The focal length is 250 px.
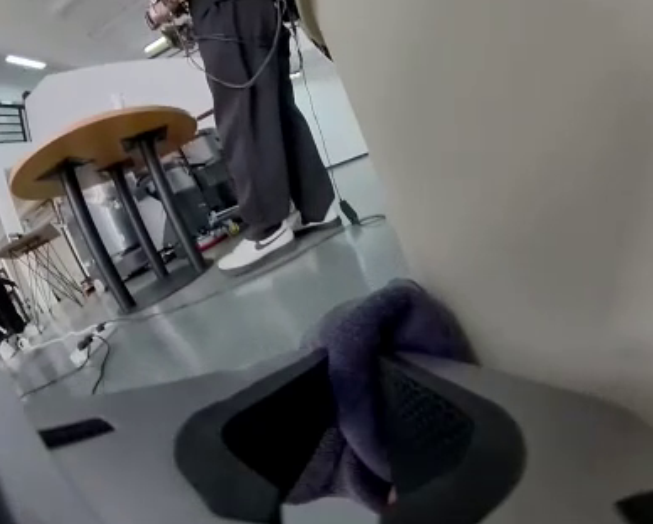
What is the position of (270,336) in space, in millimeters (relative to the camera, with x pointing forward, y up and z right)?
(518, -153, -116)

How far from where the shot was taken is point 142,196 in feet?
5.271

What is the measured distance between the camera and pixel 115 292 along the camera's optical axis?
40.33 inches

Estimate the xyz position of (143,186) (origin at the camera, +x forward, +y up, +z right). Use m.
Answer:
(1.595, 0.507, -1.337)

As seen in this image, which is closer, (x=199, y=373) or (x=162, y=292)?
(x=199, y=373)

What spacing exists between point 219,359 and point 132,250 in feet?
6.413

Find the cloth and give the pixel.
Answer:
(377, 337)

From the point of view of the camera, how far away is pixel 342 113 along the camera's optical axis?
4967 mm

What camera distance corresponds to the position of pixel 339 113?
4.967 meters

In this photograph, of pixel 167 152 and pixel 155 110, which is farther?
pixel 167 152

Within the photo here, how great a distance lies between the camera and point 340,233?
0.975 m

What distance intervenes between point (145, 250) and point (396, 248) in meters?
1.456

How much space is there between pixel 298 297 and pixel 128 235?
6.446 feet

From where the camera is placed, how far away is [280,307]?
61.7 cm

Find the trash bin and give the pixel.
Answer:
(601, 106)

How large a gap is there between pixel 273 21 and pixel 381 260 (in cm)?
89.9

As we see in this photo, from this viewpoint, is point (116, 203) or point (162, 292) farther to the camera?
point (116, 203)

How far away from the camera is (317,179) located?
0.985 metres

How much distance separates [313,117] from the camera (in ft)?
16.354
